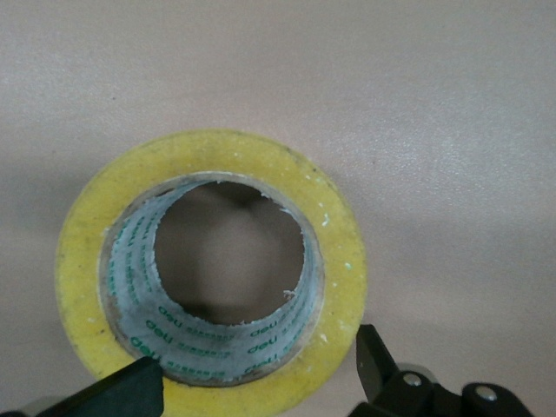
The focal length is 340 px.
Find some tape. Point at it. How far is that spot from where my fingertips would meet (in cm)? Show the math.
Where the fingertips would meet: pixel (258, 332), depth ≈ 16.4 cm
Tape: pixel (255, 368), depth ≈ 13.0 cm
Forward = object depth - fingertip depth = 13.0 - 16.4 = -3.4 cm
Right of the fingertips ≈ 0.1 cm
Down from the fingertips ≈ 0.2 cm
Straight-line distance = sqrt(forward^2 + right^2 + down^2) = sqrt((-3.4)^2 + 0.1^2 + 0.2^2) = 3.4 cm
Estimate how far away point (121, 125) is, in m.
0.15
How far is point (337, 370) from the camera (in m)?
0.17
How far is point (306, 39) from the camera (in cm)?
15.3
